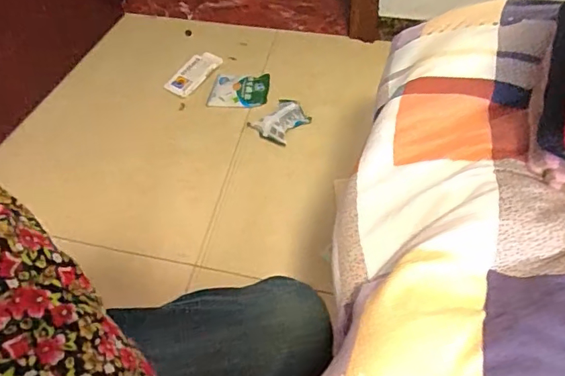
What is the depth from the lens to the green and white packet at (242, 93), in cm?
134.4
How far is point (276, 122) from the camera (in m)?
1.229
